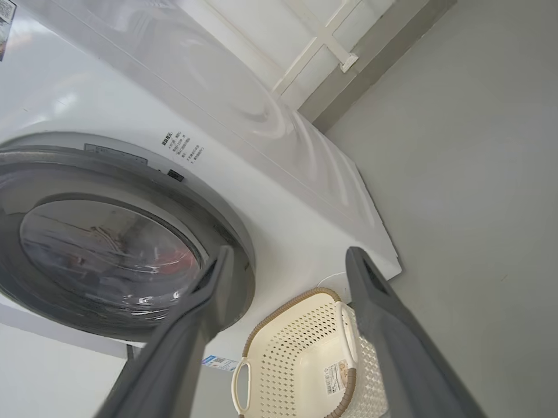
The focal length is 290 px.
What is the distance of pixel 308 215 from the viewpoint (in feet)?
1.499

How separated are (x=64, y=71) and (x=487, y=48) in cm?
88.9

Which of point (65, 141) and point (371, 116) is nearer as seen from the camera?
point (65, 141)

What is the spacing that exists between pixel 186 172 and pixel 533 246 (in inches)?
21.08

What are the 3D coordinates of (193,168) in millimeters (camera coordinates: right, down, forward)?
(-118, -56, 392)

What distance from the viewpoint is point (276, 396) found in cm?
60.5

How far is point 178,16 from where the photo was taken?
1.818 ft

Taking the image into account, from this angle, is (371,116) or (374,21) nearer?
(371,116)

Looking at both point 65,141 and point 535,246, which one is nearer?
point 65,141

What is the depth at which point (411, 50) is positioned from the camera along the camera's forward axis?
948 millimetres

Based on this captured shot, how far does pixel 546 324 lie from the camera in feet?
1.228

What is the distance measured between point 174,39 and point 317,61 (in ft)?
2.692

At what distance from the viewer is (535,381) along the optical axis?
35.6 cm

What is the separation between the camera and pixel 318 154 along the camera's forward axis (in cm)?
63.6

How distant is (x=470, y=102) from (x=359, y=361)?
0.632 metres

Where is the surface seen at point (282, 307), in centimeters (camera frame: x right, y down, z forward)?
(0.6, 21.7, 62.6)

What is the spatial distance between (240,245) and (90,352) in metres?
1.738

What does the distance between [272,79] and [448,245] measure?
36.88 inches

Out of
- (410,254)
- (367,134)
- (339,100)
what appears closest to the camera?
(410,254)

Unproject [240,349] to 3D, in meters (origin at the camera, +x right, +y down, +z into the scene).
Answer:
(-0.102, 0.374, 0.755)

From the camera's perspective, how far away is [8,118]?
33.8 centimetres

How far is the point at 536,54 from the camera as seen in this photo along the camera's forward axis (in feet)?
1.888

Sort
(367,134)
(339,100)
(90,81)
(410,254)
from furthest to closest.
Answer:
(339,100)
(367,134)
(410,254)
(90,81)
